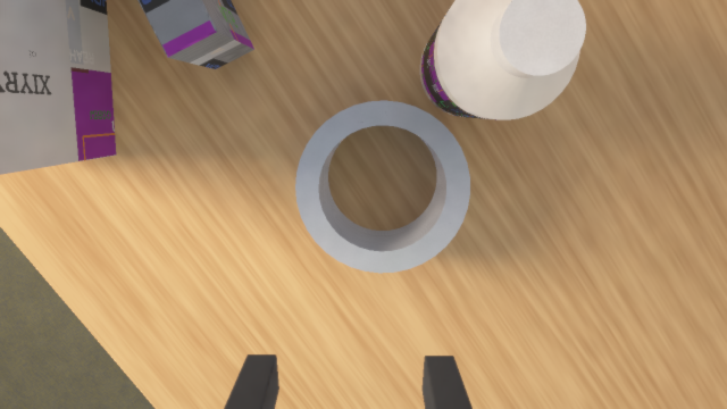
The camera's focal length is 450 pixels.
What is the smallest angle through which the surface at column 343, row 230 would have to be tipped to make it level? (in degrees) 89
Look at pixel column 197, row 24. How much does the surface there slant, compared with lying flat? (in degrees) 0
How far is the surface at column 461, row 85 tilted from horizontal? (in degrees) 57
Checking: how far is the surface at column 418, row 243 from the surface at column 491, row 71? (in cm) 12
